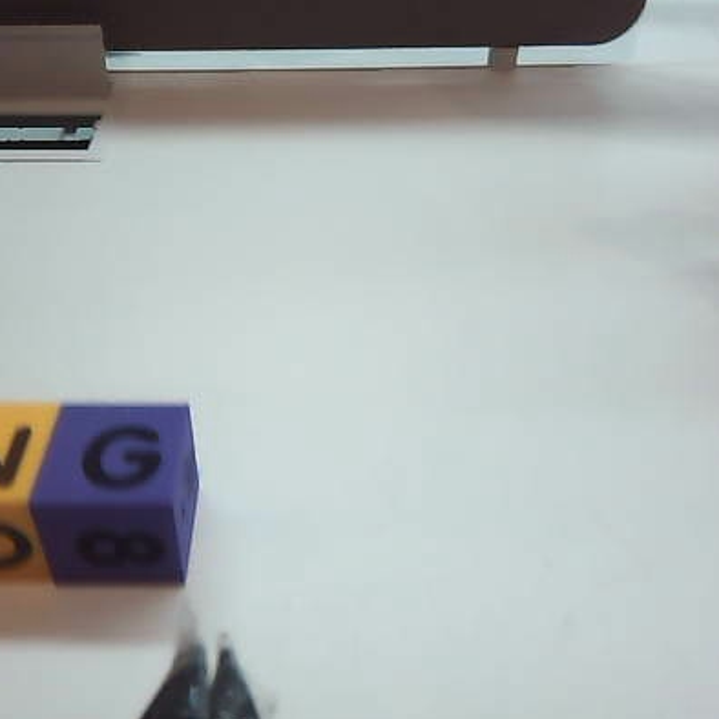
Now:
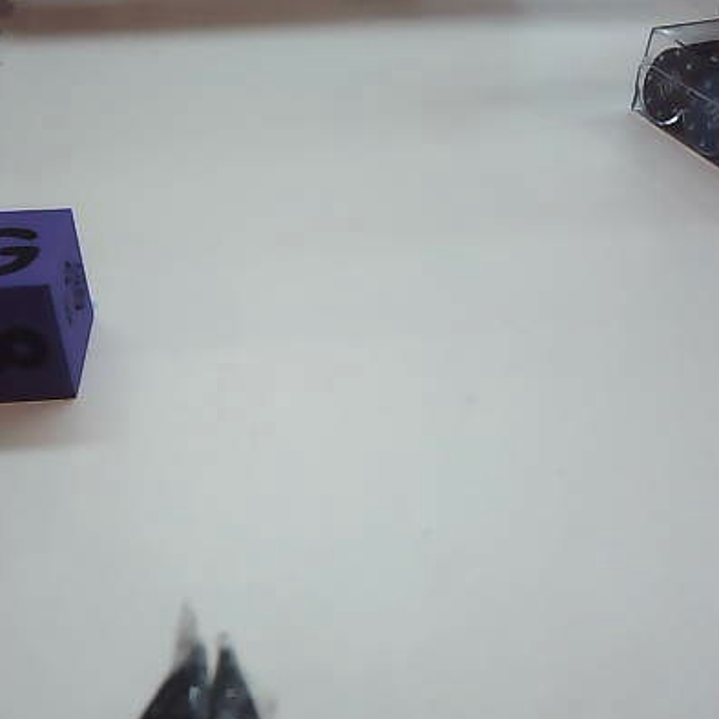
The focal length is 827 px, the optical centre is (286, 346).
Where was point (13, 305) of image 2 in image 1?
[136, 516]
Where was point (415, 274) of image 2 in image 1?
[509, 457]
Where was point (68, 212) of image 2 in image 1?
[186, 408]
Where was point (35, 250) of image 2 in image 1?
[157, 458]
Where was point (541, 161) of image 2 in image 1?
[637, 318]
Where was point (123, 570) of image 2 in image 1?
out of view
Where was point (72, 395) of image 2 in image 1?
[181, 581]
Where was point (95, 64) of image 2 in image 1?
[194, 165]
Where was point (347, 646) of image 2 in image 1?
out of view
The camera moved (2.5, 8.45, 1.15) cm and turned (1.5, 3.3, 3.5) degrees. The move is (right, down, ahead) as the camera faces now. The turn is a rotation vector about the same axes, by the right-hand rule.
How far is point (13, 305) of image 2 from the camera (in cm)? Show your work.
In image 1: (136, 516)
Lens distortion: small
Corrected for the turn = (136, 516) rotated by (-1.5, -3.3, -3.5) degrees = (97, 551)
Disparity in y = 551 − 305 = 246 px
Pixels from centre = 551 − 346 = 205 px
Depth = (focal length × move down − pixels from centre × move ahead) ÷ disparity = (827 × 8.45 − 205 × 1.15) ÷ 246 = (6988.15 − 235.75) ÷ 246 = 6752.4 ÷ 246 = 27.4 cm
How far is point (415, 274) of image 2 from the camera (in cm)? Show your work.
In image 1: (509, 457)
Lens distortion: small
Corrected for the turn = (509, 457) rotated by (-1.5, -3.3, -3.5) degrees = (466, 465)
Disparity in y = 465 − 274 = 191 px
Pixels from centre = 465 − 346 = 119 px
Depth = (focal length × move down − pixels from centre × move ahead) ÷ disparity = (827 × 8.45 − 119 × 1.15) ÷ 191 = (6988.15 − 136.85) ÷ 191 = 6851.3 ÷ 191 = 35.9 cm
